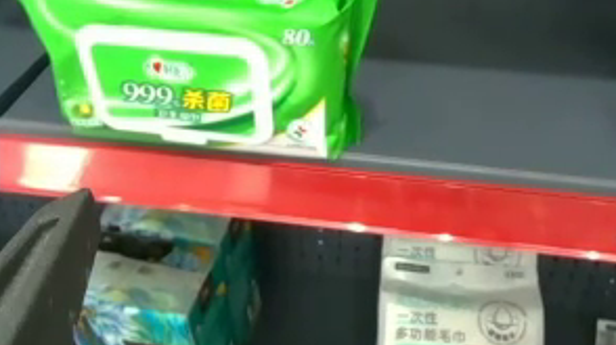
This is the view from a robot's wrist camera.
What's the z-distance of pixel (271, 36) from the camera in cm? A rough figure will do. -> 37 cm.
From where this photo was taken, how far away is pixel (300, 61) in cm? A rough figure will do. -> 38 cm.
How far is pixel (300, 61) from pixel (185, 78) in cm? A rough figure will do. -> 6 cm.
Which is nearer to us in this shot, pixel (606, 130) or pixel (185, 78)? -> Pixel (185, 78).
